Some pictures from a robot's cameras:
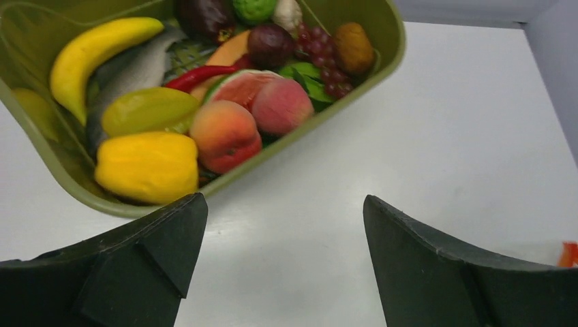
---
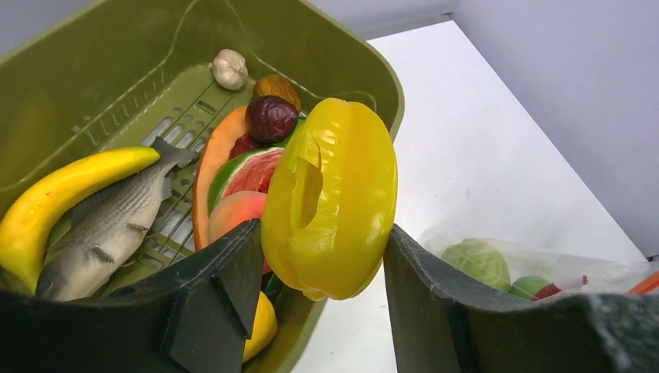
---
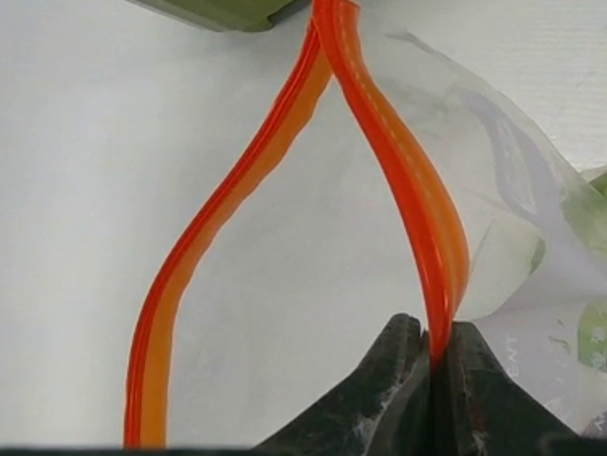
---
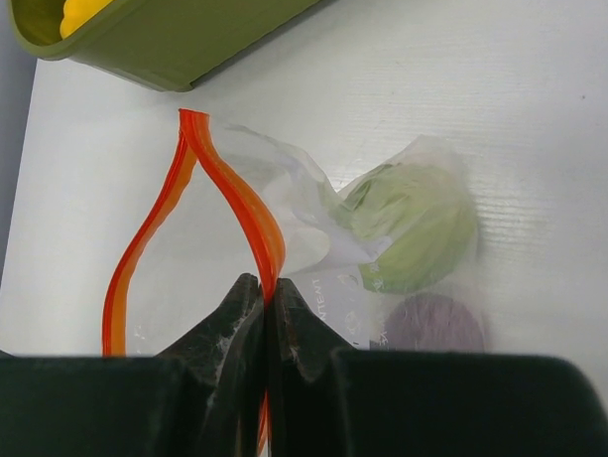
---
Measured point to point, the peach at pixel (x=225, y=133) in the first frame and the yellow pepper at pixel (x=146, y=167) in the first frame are 0.077 m apart.
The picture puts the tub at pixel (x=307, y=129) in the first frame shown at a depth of 0.276 m.
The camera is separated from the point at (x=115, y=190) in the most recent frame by 0.532 m.
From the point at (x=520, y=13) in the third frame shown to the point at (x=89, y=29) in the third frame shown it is 0.373 m.
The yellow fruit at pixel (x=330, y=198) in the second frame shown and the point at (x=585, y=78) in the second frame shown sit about 0.805 m from each other.
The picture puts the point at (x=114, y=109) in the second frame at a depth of 0.357 m.
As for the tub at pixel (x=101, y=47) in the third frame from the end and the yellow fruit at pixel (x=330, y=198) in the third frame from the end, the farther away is the tub.
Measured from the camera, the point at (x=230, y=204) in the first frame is 0.406 m away.
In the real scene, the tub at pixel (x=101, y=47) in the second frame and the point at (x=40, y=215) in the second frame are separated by 0.159 m, point to point.
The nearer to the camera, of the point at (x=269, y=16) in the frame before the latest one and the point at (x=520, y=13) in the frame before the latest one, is the point at (x=520, y=13) in the frame before the latest one.
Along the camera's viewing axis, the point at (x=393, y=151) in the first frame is 0.503 m out.
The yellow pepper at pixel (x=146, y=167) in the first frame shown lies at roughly 0.261 m from the camera.
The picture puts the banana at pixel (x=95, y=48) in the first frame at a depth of 0.345 m.
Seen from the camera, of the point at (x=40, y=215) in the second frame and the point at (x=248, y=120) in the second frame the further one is the point at (x=248, y=120) in the second frame.
